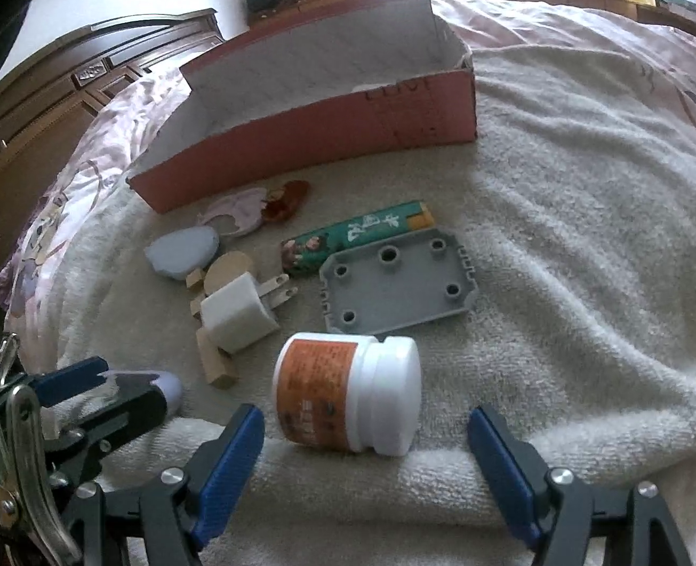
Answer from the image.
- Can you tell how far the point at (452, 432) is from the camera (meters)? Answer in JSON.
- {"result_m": 0.106}
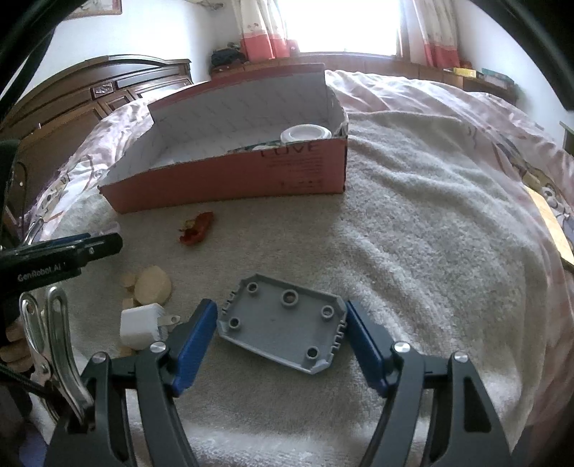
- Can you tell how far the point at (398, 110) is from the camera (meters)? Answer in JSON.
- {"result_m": 0.257}
